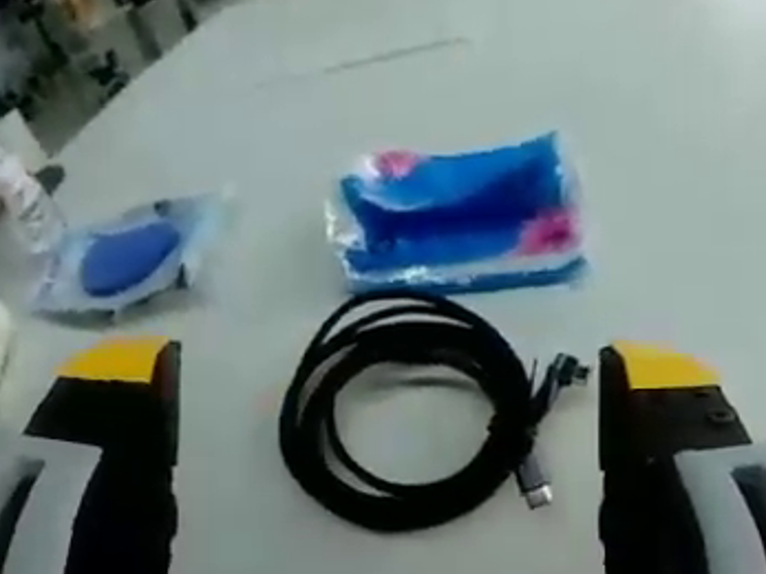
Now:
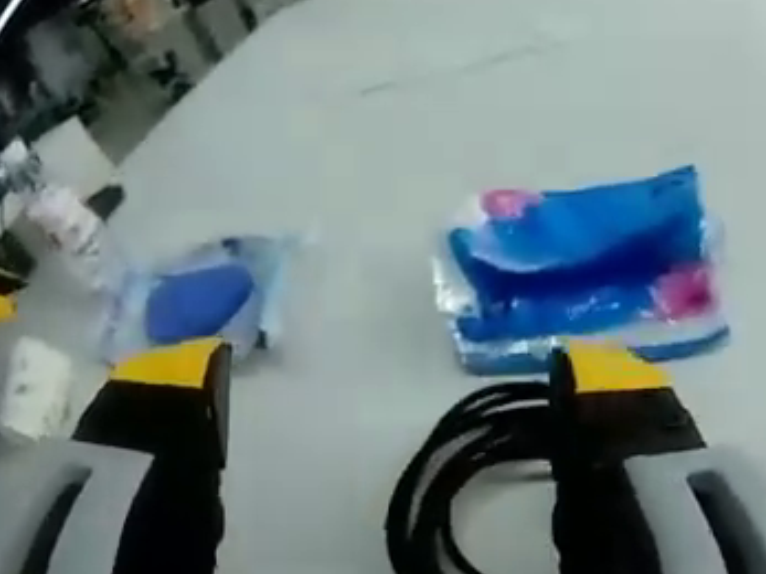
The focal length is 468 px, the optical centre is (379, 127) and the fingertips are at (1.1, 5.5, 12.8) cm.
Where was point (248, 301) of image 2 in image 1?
[173, 252]
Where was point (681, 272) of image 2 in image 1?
[544, 216]
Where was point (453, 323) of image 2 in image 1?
[342, 253]
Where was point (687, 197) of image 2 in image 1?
[544, 146]
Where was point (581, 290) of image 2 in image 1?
[456, 230]
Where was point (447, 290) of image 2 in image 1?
[337, 226]
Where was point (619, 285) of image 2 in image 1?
[490, 227]
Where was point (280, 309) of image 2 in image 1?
[199, 256]
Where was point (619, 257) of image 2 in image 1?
[486, 199]
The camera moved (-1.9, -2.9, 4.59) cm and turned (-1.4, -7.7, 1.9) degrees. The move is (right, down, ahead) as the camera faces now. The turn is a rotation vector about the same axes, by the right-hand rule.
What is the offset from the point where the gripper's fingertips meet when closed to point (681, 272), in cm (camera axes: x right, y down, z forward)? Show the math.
Match in image 1: (544, 216)
Lens distortion: too large to triangulate
Depth ≈ 17.4 cm
Right of the camera ≈ 13.7 cm
Down from the camera ≈ 6.6 cm
From the fingertips = (right, down, depth) - fingertips = (13.7, 6.6, 17.4) - (1.1, 5.5, 12.8) = (12.6, 1.1, 4.6) cm
Is that point where the fingertips would close? no
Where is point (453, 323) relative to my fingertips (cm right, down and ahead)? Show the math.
Match in image 1: (342, 253)
Lens distortion: too large to triangulate
Depth ≈ 20.3 cm
Right of the camera ≈ 3.4 cm
Down from the camera ≈ 9.1 cm
From the fingertips = (right, down, depth) - fingertips = (3.4, 9.1, 20.3) - (1.1, 5.5, 12.8) = (2.3, 3.6, 7.5) cm
Is that point where the fingertips would close? no
